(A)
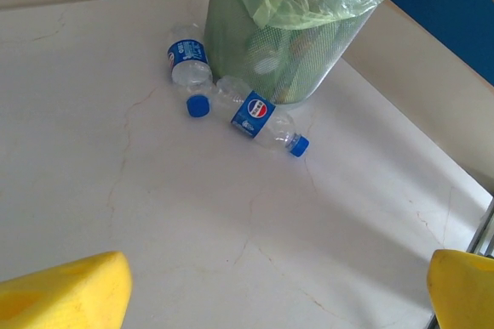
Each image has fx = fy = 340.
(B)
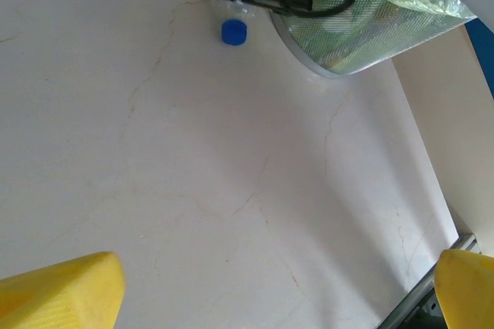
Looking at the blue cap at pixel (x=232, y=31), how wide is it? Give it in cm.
3.1
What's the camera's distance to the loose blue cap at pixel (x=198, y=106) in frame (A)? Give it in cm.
46.3
